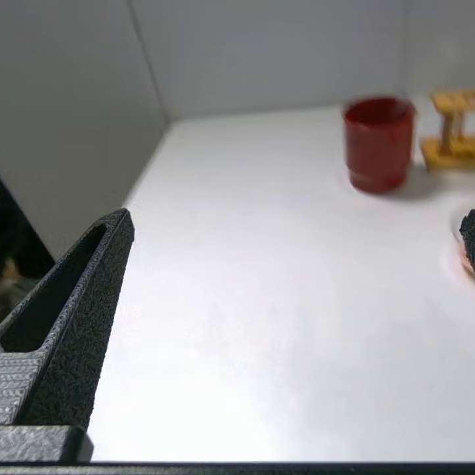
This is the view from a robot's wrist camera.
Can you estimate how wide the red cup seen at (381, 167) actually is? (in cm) around 7.1 centimeters
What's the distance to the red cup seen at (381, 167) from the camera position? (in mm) around 480 millimeters
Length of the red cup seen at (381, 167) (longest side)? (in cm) around 11.4 centimeters
